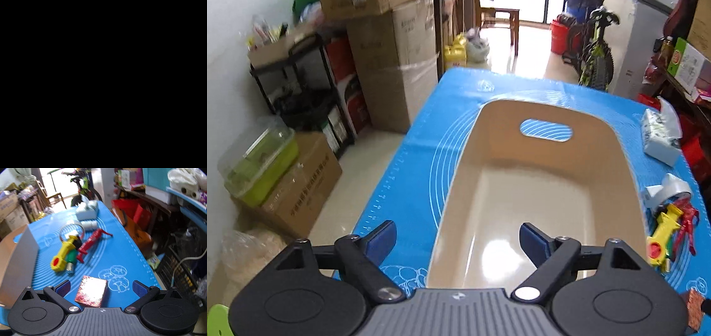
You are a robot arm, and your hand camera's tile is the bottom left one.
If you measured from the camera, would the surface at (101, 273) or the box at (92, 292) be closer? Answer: The box at (92, 292).
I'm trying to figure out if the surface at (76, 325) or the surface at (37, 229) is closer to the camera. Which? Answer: The surface at (76, 325).
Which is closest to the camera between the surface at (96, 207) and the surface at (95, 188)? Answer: The surface at (96, 207).
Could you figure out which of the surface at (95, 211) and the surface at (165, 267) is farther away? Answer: The surface at (165, 267).
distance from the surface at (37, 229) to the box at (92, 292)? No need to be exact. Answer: About 52 cm.
